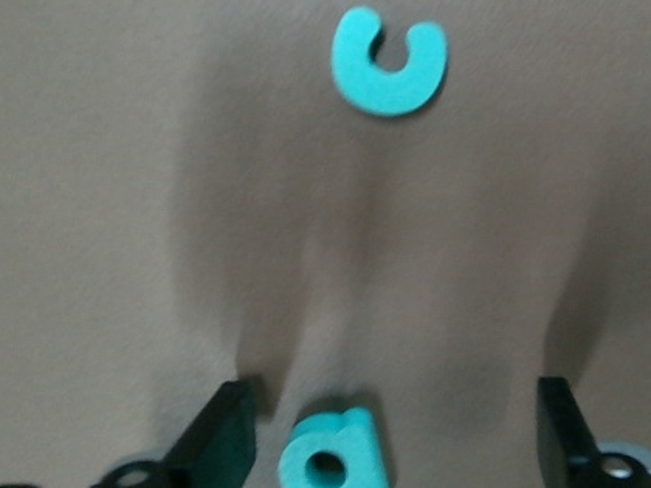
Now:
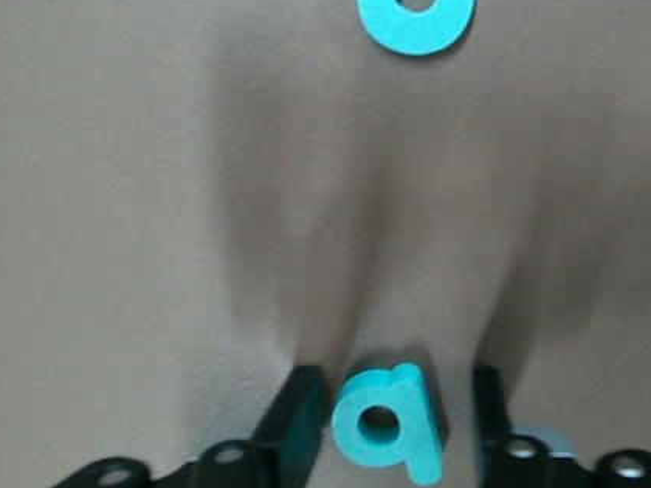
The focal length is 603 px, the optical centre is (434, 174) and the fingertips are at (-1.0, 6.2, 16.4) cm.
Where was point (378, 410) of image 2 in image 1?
[326, 455]
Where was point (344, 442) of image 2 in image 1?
[291, 486]
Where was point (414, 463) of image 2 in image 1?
out of view
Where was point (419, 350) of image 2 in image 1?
[370, 395]
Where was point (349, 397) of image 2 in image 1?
[298, 441]
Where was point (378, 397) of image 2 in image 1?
[327, 442]
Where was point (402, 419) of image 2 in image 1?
[349, 464]
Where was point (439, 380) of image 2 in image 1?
[389, 425]
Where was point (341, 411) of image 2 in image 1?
[289, 455]
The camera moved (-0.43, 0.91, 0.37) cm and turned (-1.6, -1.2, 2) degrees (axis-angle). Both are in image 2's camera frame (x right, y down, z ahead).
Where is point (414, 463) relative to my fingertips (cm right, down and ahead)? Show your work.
Same point in image 1: out of view, so can't triangulate
Depth ≈ 15.3 cm
Right of the camera = (x - centre x) × depth / focal length = (414 - 434) × 15.3 / 603 = -0.5 cm
Down from the camera = (y - centre y) × depth / focal length = (463 - 174) × 15.3 / 603 = 7.3 cm
From the fingertips = (right, down, depth) - fingertips = (-0.5, 7.3, 15.3) - (-1.0, 6.2, 16.4) = (0.5, 1.1, -1.1) cm
Between the fingers? maybe
